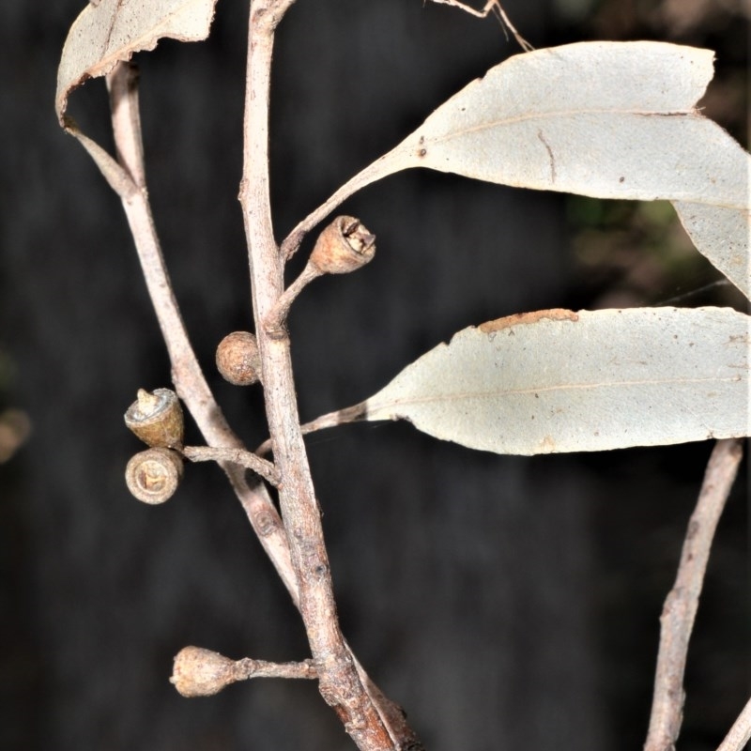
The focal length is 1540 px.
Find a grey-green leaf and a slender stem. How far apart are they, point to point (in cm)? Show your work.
Grey-green leaf: pixel (594, 139), depth ≈ 17.0 cm
Slender stem: pixel (178, 333), depth ≈ 18.1 cm
Difference across the image ≈ 5.2 cm
Depth difference = 18.1 − 17.0 = 1.1 cm
Total distance = √(difference across the image² + depth difference²) = √(5.2² + 1.1²) = 5.3 cm
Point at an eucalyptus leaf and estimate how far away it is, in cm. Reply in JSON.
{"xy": [580, 381], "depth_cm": 18.1}
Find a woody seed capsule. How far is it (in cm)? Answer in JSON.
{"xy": [343, 247], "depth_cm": 16.2}
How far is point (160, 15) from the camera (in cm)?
17.6
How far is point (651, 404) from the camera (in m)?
0.176
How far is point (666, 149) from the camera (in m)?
0.170
